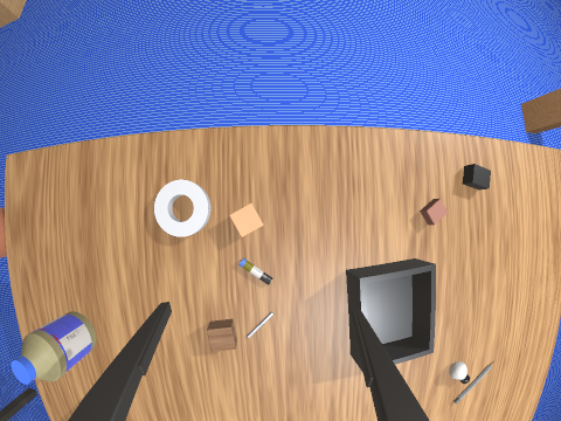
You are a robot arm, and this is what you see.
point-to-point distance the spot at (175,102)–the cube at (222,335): 115.4 centimeters
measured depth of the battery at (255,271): 33.9 centimeters
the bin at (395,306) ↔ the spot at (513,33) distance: 236.0 centimeters
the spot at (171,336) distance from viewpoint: 34.0 centimeters
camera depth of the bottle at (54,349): 23.7 centimeters
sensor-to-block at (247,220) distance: 32.2 centimeters
